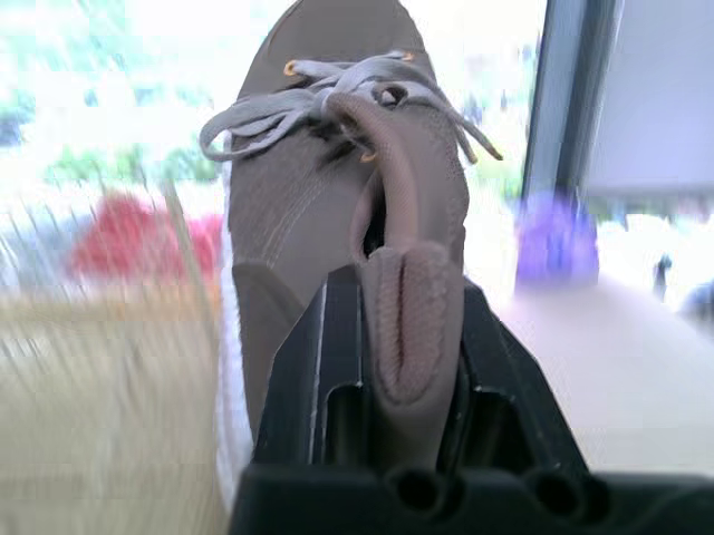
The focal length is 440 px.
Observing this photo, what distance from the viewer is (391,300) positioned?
6.7 centimetres

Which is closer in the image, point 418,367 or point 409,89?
point 418,367

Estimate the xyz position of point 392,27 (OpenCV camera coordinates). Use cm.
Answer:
(1.3, -9.5, 17.3)

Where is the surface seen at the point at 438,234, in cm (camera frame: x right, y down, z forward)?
(1.5, -0.6, 8.0)

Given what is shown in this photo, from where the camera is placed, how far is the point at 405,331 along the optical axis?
65 millimetres

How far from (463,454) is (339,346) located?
0.023m

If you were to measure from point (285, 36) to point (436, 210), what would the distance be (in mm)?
132

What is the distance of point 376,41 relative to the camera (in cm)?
17.0

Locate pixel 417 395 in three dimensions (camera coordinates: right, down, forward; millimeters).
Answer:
(8, 18, 60)

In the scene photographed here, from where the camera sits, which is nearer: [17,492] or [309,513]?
[309,513]

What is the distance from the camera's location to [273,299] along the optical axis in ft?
0.360

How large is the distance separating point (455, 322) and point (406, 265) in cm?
1.2

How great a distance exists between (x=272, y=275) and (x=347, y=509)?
7.0 centimetres

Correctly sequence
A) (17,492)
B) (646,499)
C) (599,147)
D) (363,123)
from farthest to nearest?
(599,147) → (17,492) → (363,123) → (646,499)

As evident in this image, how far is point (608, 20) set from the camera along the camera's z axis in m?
0.545

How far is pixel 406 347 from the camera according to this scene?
0.063m

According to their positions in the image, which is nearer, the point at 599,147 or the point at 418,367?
the point at 418,367

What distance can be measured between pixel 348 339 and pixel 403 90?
0.092 metres

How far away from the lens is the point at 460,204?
0.105 meters

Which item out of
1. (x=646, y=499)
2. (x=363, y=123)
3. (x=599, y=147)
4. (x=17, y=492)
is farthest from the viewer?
(x=599, y=147)

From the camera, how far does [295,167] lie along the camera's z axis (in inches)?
5.00

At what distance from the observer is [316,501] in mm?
48

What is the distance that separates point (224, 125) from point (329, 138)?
0.038 metres
